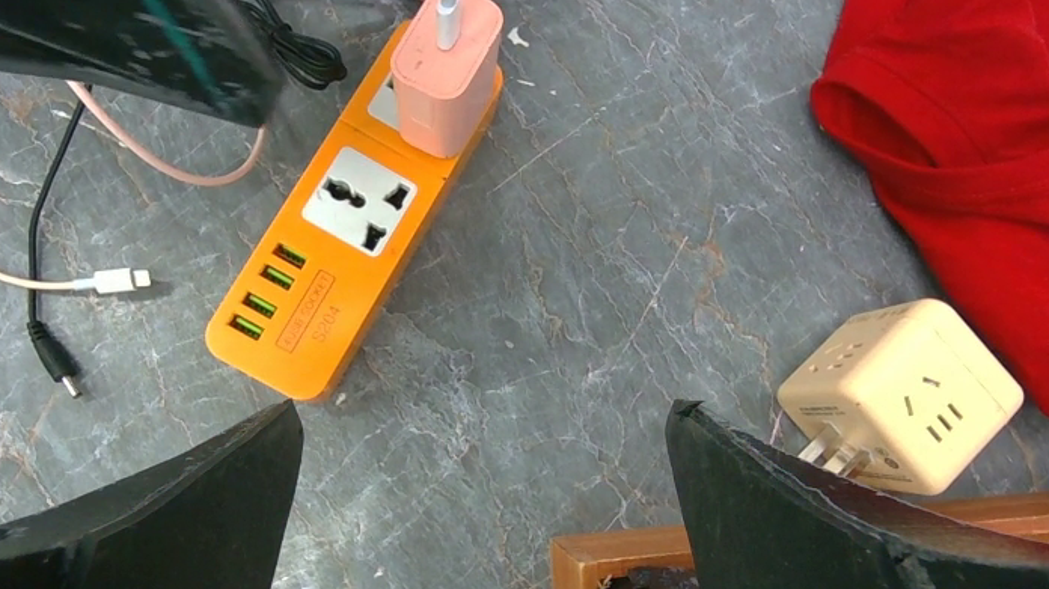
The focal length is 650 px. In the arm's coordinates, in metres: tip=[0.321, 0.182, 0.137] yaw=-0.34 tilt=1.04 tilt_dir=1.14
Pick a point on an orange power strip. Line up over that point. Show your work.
Orange power strip: pixel (326, 264)
Going straight down, the gripper lands at: (439, 424)
Offset right in the image ~ -0.046 m
Offset up in the image ~ 0.059 m
Image right, in the arm's axes = (cos(yaw), sin(yaw)) = (cos(-0.34), sin(-0.34)) = (0.943, -0.333)
Image up, in the arm's axes = (-sin(yaw), cos(yaw)) = (0.333, 0.943)
Move = offset right * image right + offset up * image up = -0.046 * (0.943, -0.333) + 0.059 * (0.333, 0.943) = (-0.024, 0.071) m
Goal = tip + move = (0.321, 0.182) + (-0.024, 0.071) = (0.297, 0.253) m
Length of the move = sqrt((-0.024)**2 + 0.071**2) = 0.075 m
Lined up already (within 0.02 m)? 0.075 >= 0.02, so no
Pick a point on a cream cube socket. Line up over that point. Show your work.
Cream cube socket: pixel (903, 393)
Going straight down, the gripper lands at: (439, 424)
Offset right in the image ~ 0.168 m
Offset up in the image ~ 0.010 m
Image right, in the arm's axes = (cos(yaw), sin(yaw)) = (cos(-0.34), sin(-0.34)) = (0.943, -0.333)
Image up, in the arm's axes = (-sin(yaw), cos(yaw)) = (0.333, 0.943)
Move = offset right * image right + offset up * image up = 0.168 * (0.943, -0.333) + 0.010 * (0.333, 0.943) = (0.162, -0.047) m
Goal = tip + move = (0.321, 0.182) + (0.162, -0.047) = (0.483, 0.135) m
Length of the move = sqrt(0.162**2 + (-0.047)**2) = 0.169 m
Lined up already (within 0.02 m)? 0.169 >= 0.02, so no
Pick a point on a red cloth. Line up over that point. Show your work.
Red cloth: pixel (974, 85)
Going straight down, the gripper lands at: (439, 424)
Offset right in the image ~ 0.225 m
Offset up in the image ~ 0.144 m
Image right, in the arm's axes = (cos(yaw), sin(yaw)) = (cos(-0.34), sin(-0.34)) = (0.943, -0.333)
Image up, in the arm's axes = (-sin(yaw), cos(yaw)) = (0.333, 0.943)
Move = offset right * image right + offset up * image up = 0.225 * (0.943, -0.333) + 0.144 * (0.333, 0.943) = (0.260, 0.061) m
Goal = tip + move = (0.321, 0.182) + (0.260, 0.061) = (0.581, 0.243) m
Length of the move = sqrt(0.260**2 + 0.061**2) = 0.267 m
Lined up already (within 0.02 m)? 0.267 >= 0.02, so no
